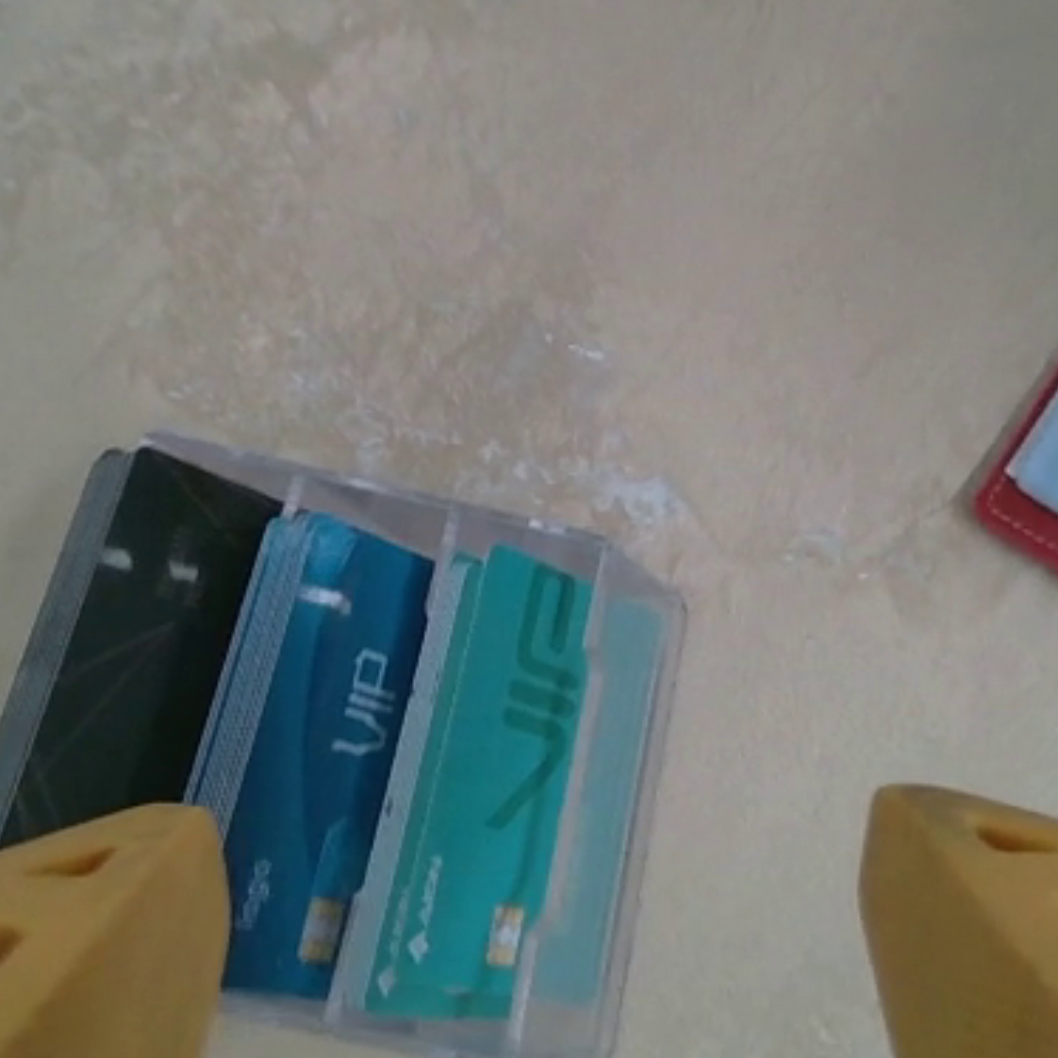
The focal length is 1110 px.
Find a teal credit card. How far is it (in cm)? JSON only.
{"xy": [468, 889], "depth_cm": 21.3}
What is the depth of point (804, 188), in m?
0.312
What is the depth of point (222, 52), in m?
0.350
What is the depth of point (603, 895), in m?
0.237
